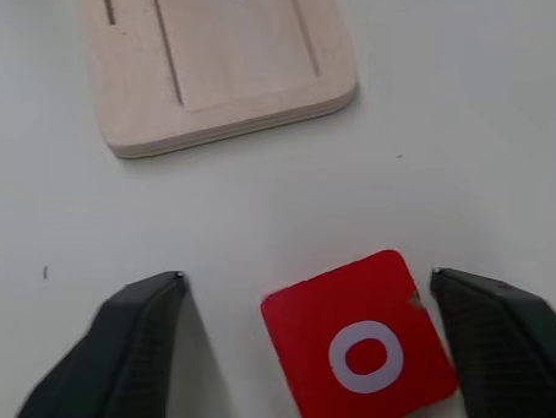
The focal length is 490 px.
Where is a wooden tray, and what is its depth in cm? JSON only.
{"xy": [217, 42], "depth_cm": 12.5}
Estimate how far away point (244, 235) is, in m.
0.116
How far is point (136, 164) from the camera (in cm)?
12.1
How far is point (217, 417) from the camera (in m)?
0.104
